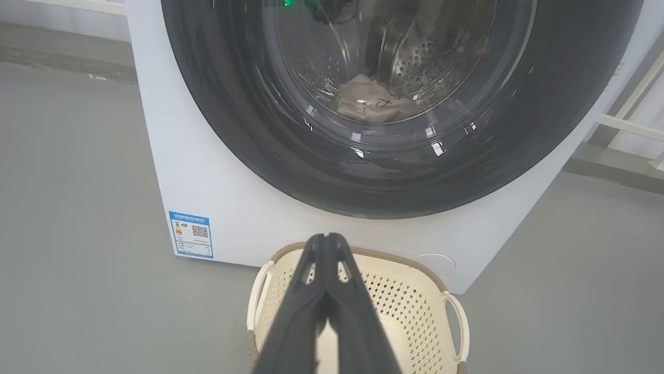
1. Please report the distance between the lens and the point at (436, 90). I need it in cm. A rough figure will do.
42cm
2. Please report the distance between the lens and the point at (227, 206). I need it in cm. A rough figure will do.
51cm
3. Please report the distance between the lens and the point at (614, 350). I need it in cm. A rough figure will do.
61cm
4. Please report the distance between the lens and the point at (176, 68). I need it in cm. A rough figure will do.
39cm
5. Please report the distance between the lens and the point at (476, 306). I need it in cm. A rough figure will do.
65cm
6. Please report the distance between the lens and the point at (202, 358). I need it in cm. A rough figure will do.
47cm
